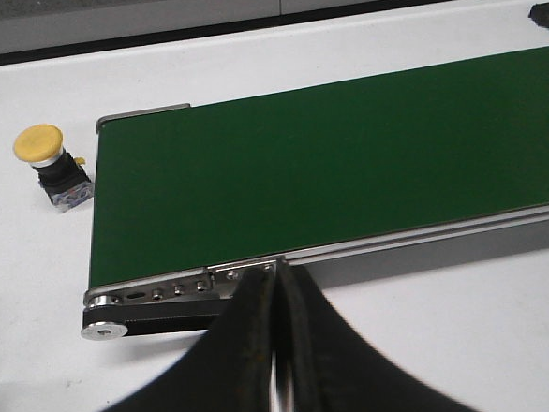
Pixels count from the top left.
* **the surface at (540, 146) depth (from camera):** 34 centimeters
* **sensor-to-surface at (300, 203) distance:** 33 centimeters
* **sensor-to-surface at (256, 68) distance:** 51 centimeters
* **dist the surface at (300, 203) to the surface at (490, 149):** 15 centimeters
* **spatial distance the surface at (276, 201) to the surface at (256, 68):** 24 centimeters
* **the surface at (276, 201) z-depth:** 33 centimeters
